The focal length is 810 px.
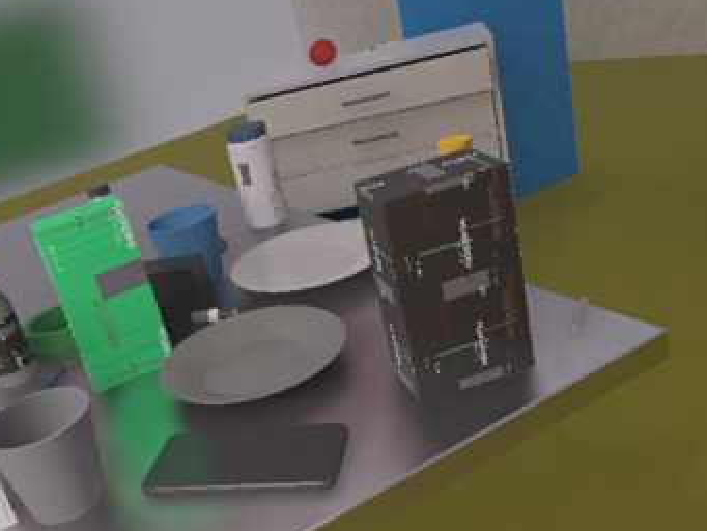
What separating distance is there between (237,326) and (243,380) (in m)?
0.10

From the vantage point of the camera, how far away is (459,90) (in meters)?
2.23

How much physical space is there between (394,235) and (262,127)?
543 millimetres

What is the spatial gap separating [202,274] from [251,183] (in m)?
0.23

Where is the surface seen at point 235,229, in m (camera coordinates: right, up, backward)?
(-0.173, 0.053, -1.177)

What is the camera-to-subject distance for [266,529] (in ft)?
1.81

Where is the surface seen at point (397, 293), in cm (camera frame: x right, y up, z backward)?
(3.2, -2.2, -62.9)

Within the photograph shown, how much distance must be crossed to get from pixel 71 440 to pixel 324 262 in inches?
17.86

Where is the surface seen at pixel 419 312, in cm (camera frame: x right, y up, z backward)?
(5.0, -3.6, -63.5)

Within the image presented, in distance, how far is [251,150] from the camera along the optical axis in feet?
3.60

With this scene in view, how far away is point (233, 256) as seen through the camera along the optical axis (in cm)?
107.3

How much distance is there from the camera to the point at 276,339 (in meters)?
0.81

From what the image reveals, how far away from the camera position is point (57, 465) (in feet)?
1.88

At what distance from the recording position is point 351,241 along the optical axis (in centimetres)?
100.8

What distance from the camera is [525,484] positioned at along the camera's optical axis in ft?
5.07

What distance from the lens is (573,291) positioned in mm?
2216
